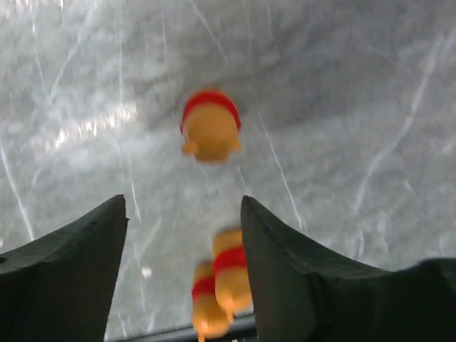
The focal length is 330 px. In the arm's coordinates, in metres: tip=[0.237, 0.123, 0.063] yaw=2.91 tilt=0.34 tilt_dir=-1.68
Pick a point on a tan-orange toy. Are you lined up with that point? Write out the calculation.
Tan-orange toy: pixel (209, 318)
Spot straight below the gripper: (189, 153)
Error right in the picture ≈ 0.013 m
Error up in the picture ≈ -0.091 m
Picture right, in the arm's axes = (cos(yaw), sin(yaw)) = (cos(2.91), sin(2.91)) = (-0.973, 0.230)
Picture up, in the arm's axes = (-sin(yaw), cos(yaw)) = (-0.230, -0.973)
Move = error right * picture right + error up * picture up = 0.013 * (-0.973, 0.230) + (-0.091) * (-0.230, -0.973) = (0.008, 0.092) m
Goal = tip + move = (0.237, 0.123) + (0.008, 0.092) = (0.245, 0.215) m
Length of the move = sqrt(0.008^2 + 0.092^2) = 0.092 m
Lined up (within 0.02 m)? 0.092 >= 0.02, so no
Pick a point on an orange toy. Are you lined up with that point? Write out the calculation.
Orange toy: pixel (211, 124)
Spot straight below the gripper: (189, 153)
Error right in the picture ≈ 0.012 m
Error up in the picture ≈ 0.037 m
Picture right, in the arm's axes = (cos(yaw), sin(yaw)) = (cos(2.91), sin(2.91)) = (-0.973, 0.230)
Picture up, in the arm's axes = (-sin(yaw), cos(yaw)) = (-0.230, -0.973)
Move = error right * picture right + error up * picture up = 0.012 * (-0.973, 0.230) + 0.037 * (-0.230, -0.973) = (-0.020, -0.033) m
Goal = tip + move = (0.237, 0.123) + (-0.020, -0.033) = (0.217, 0.090) m
Length of the move = sqrt((-0.020)^2 + (-0.033)^2) = 0.039 m
Lined up (within 0.02 m)? 0.039 >= 0.02, so no
